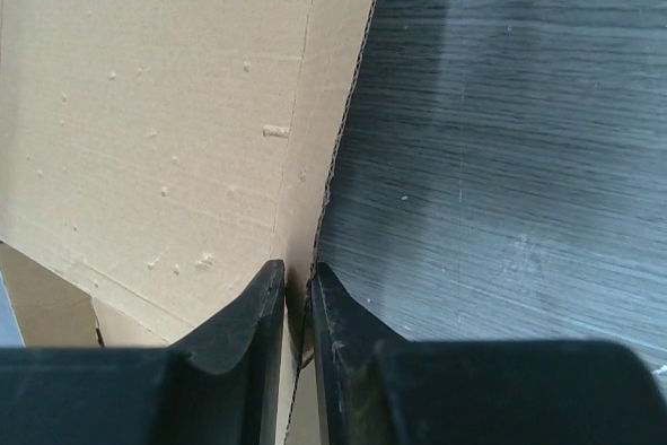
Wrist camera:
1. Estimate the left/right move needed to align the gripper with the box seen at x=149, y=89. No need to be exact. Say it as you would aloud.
Left seven centimetres
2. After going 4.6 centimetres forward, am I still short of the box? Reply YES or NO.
YES
